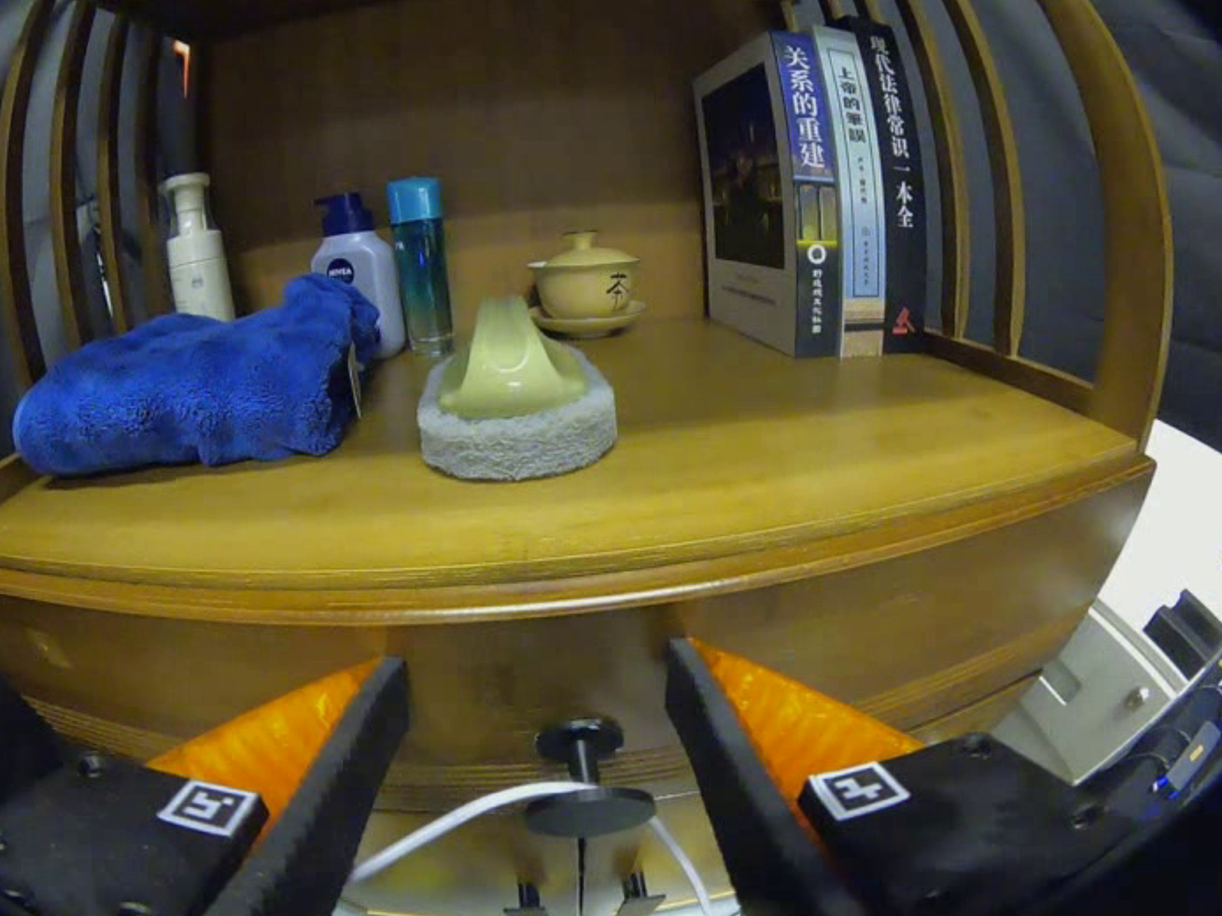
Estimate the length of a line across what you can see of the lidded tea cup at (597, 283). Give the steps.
Physical size ≈ 7.8 cm
Edges: (531, 289), (636, 280)
Apparent size = √((636 − 531)² + (289 − 280)²) = 105 px
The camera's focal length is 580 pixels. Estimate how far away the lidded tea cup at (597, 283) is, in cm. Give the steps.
Depth = focal length × physical size ÷ apparent size = 580 × 7.8 ÷ 105 = 43.1 cm
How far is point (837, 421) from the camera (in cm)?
22.6
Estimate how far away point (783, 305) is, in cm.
33.6
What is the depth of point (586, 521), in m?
0.170
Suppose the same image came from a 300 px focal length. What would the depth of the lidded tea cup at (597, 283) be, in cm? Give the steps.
Depth = focal length × physical size ÷ apparent size = 300 × 7.8 ÷ 105 = 22.3 cm
